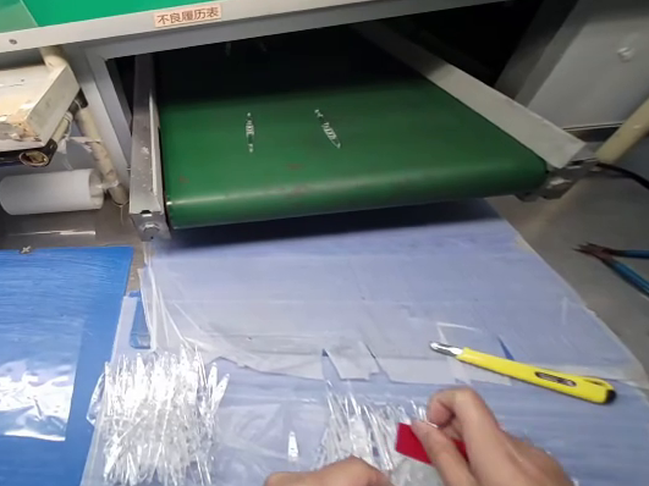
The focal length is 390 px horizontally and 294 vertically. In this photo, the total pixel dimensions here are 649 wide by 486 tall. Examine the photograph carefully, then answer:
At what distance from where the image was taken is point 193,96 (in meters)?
0.614

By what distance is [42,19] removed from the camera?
423 millimetres

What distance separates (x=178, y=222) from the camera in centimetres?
45.6

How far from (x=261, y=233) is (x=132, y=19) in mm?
403

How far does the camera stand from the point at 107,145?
1.655ft

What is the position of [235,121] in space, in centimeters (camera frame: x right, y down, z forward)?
(-12.0, -24.2, 56.3)

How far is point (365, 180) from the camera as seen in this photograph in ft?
1.680

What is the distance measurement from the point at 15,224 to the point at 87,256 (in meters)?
0.197

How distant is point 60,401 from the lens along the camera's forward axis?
15.21 inches

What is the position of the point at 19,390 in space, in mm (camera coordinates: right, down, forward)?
(-334, 235, 381)

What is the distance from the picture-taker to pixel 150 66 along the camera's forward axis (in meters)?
0.683

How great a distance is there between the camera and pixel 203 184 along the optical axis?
0.464 meters

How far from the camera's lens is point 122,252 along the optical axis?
0.533 m

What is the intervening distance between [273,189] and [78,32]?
32.4 cm

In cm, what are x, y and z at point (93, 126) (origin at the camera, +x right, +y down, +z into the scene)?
(-30.6, -21.6, 45.6)

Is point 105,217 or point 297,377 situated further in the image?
point 105,217

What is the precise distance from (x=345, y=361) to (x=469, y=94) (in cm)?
47.9

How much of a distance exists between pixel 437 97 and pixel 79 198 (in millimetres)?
581

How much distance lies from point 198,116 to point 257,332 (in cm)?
42.4
